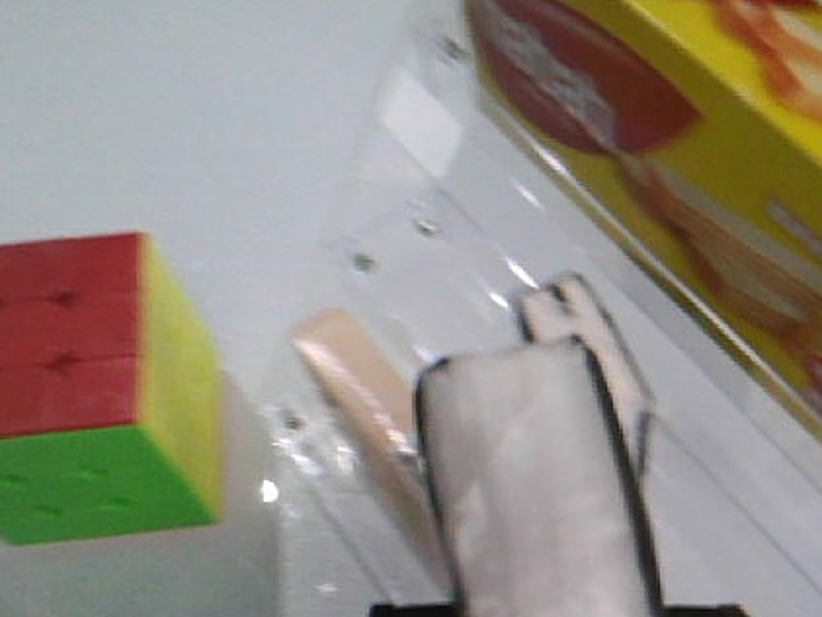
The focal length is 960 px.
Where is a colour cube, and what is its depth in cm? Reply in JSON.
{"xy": [69, 364], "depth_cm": 34.7}
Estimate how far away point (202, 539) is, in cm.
41.3
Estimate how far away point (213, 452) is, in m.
0.42
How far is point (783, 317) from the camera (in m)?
0.25
